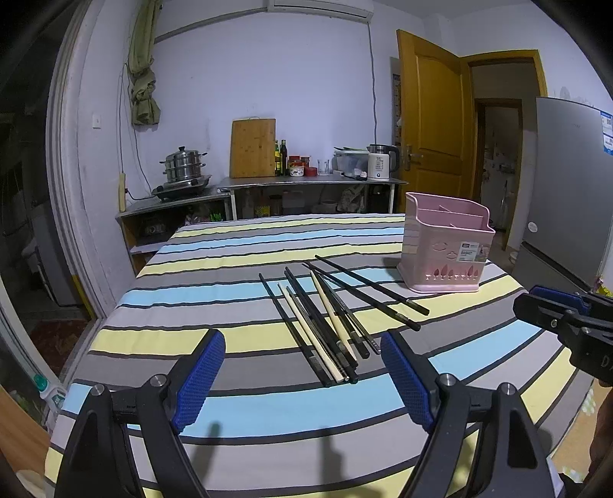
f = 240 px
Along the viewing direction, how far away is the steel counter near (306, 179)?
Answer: I'd say 1360 millimeters.
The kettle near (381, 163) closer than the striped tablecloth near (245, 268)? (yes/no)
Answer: no
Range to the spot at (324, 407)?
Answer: It's roughly 187 millimeters from the lens.
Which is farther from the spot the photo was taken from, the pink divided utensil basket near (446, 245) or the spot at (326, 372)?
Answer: The pink divided utensil basket near (446, 245) lies farther out.
